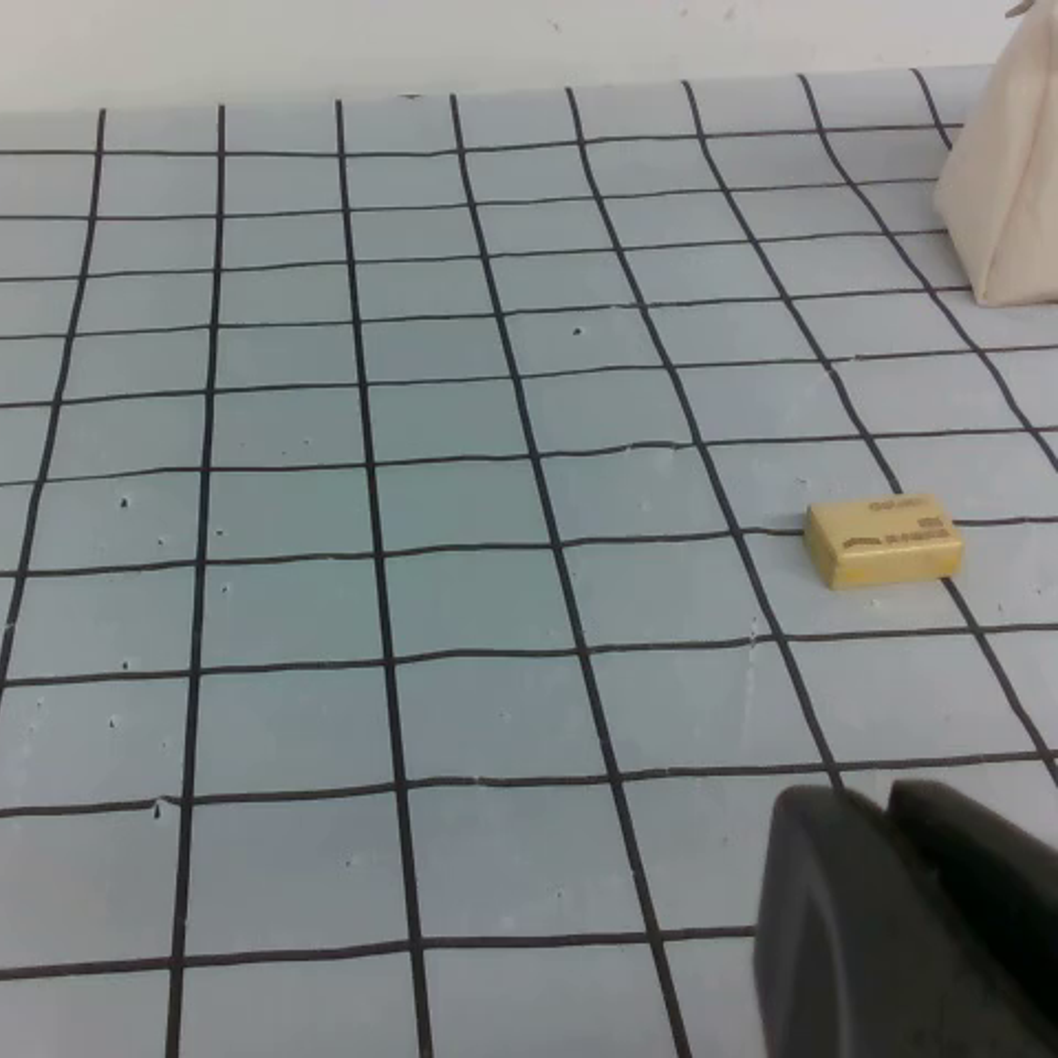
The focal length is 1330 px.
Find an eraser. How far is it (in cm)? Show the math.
Position in the image: (889, 538)
Edges: (879, 500), (888, 583)
Size in pixels = √((888 - 879)² + (583 - 500)²) = 83 px
Actual size ≈ 2.2 cm
Distance = focal length × actual size / size in pixels = 1330 × 2.2 / 83 = 35.3 cm
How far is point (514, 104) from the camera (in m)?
0.56
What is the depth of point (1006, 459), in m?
0.39
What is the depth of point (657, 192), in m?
0.51
